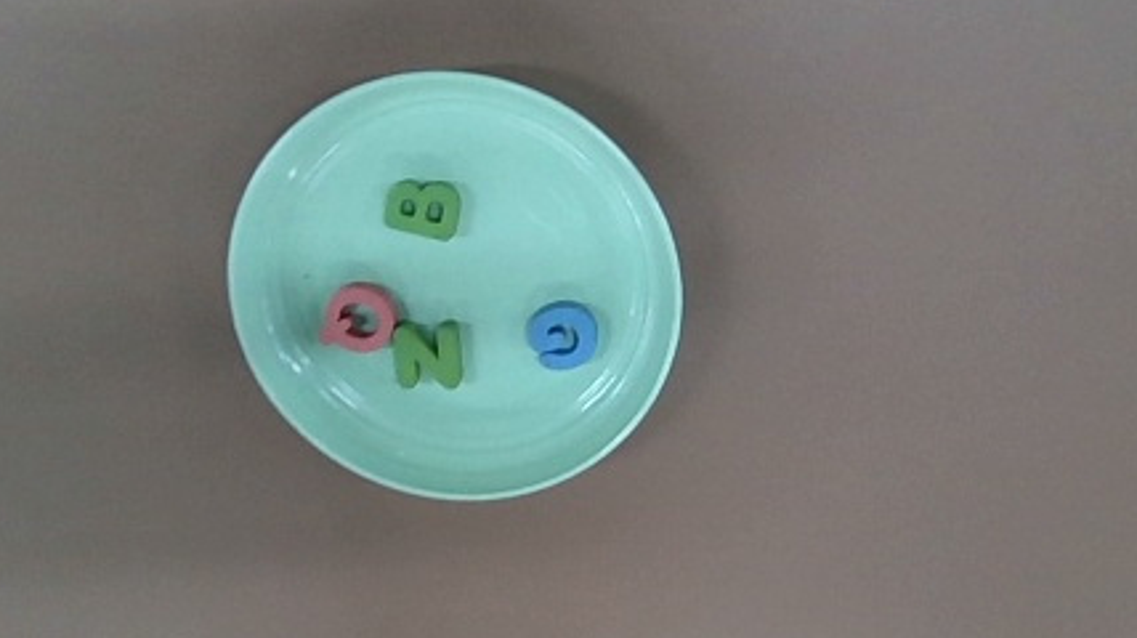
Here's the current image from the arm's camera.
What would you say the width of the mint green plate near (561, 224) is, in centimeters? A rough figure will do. 20 centimeters
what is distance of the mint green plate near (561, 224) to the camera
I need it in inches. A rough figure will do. 18 inches
